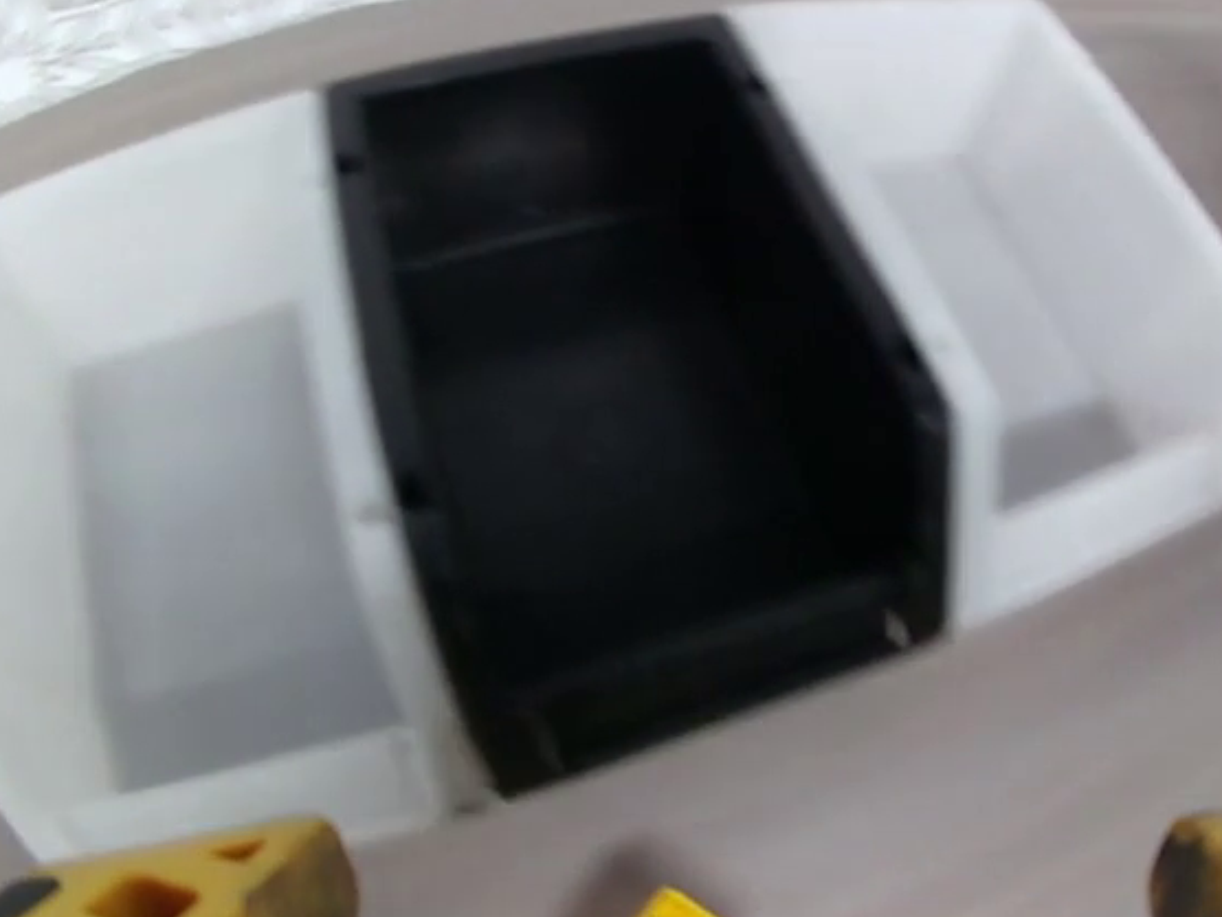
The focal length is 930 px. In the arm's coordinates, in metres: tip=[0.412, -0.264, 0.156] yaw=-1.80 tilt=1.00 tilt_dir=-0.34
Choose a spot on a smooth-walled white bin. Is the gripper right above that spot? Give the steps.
Smooth-walled white bin: pixel (1091, 328)
Spot straight below the gripper: (646, 900)
Gap right in the image ≈ 0.147 m
Gap up in the image ≈ 0.183 m
Image right, in the arm's axes = (cos(yaw), sin(yaw)) = (cos(-1.80), sin(-1.80)) = (-0.227, -0.974)
Image up, in the arm's axes = (-sin(yaw), cos(yaw)) = (0.974, -0.227)
Move = gap right × image right + gap up × image up = 0.147 × (-0.227, -0.974) + 0.183 × (0.974, -0.227) = (0.145, -0.185) m
New position = tip + move = (0.412, -0.264) + (0.145, -0.185) = (0.557, -0.449) m
Length of the move = √(0.145² + (-0.185)²) = 0.235 m
Lined up (within 0.02 m)? 0.235 ≥ 0.02, so no
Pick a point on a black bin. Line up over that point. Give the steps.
Black bin: pixel (664, 416)
Spot straight below the gripper: (646, 900)
Gap right in the image ≈ 0.002 m
Gap up in the image ≈ 0.139 m
Image right, in the arm's axes = (cos(yaw), sin(yaw)) = (cos(-1.80), sin(-1.80)) = (-0.227, -0.974)
Image up, in the arm's axes = (-sin(yaw), cos(yaw)) = (0.974, -0.227)
Move = gap right × image right + gap up × image up = 0.002 × (-0.227, -0.974) + 0.139 × (0.974, -0.227) = (0.135, -0.034) m
New position = tip + move = (0.412, -0.264) + (0.135, -0.034) = (0.547, -0.298) m
Length of the move = √(0.135² + (-0.034)²) = 0.139 m
Lined up before moving (within 0.02 m)? 0.139 ≥ 0.02, so no
